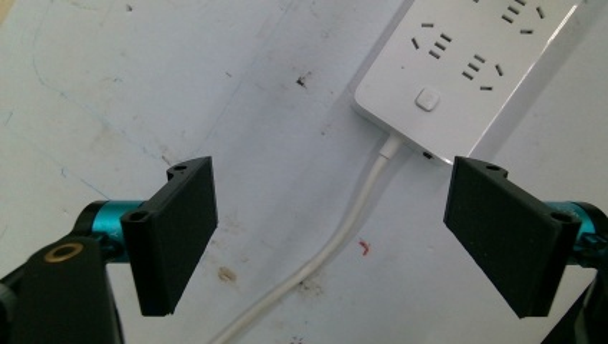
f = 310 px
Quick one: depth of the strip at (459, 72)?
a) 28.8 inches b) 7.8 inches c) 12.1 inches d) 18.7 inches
b
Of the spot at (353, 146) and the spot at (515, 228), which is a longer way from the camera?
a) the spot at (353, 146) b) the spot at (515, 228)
a
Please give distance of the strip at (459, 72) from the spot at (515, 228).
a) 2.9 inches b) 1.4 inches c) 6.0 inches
c
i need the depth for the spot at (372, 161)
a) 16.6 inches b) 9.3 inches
b
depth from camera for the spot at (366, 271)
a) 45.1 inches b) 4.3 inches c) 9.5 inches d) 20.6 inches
c
